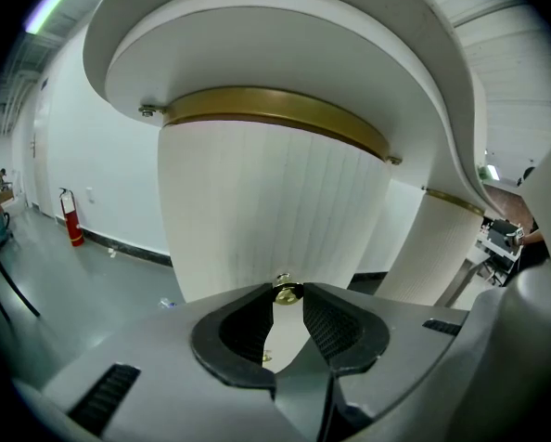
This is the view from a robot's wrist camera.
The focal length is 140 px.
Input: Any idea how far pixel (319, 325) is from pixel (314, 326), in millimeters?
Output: ~7 mm
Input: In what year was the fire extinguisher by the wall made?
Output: The photo doesn't show when the fire extinguisher was made, so I can't tell.
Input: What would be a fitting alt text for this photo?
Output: A wide-angle wrist view of a robotic gripper in front of a white piece of furniture with gold trim, in a room with a grey floor.
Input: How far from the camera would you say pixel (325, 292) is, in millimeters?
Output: It's roughly 84 mm from the lens.
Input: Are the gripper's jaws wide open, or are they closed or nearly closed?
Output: The jaws are nearly closed, with just a narrow gap between their tips.
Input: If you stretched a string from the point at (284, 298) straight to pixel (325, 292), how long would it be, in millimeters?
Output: Just about 34 mm.
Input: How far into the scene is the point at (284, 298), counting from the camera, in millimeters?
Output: Estimated at 102 mm.
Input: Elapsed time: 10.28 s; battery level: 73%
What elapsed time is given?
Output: The elapsed time given is 10.28 s.
